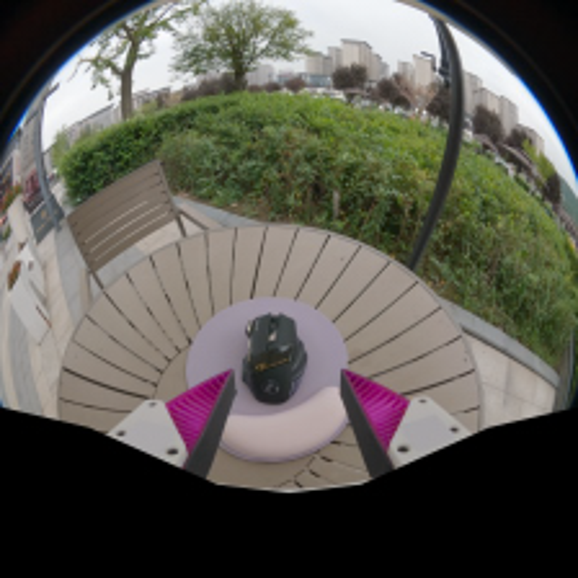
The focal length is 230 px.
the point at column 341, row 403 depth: 250mm.
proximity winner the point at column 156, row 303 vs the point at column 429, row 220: The point at column 156, row 303.
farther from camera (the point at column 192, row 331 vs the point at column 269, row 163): The point at column 269, row 163.
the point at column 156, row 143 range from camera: 2282mm.
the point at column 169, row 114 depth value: 2168mm.
